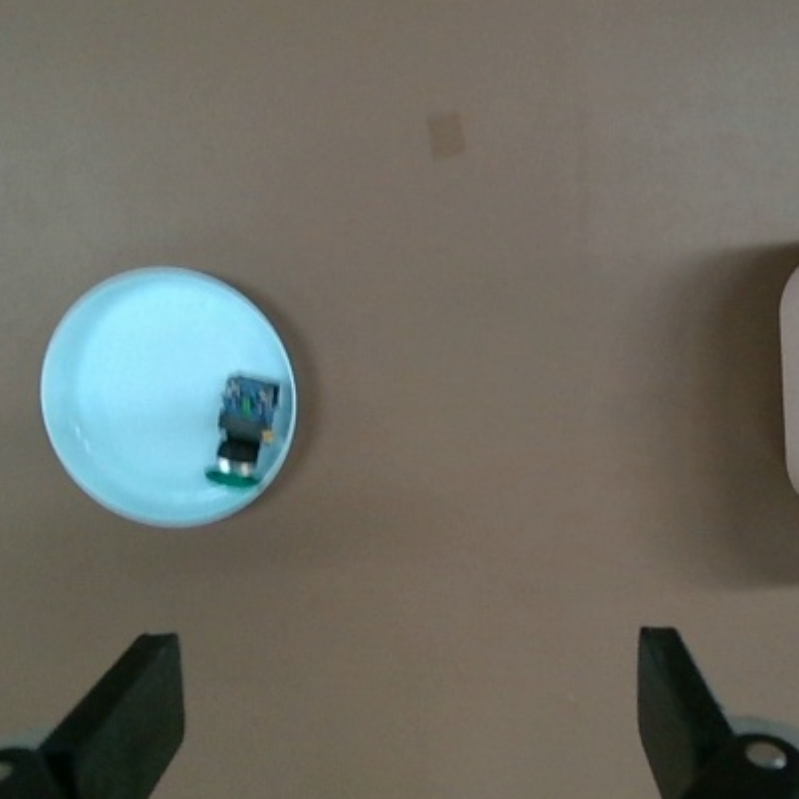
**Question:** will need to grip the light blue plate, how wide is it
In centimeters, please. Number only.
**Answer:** 18.4

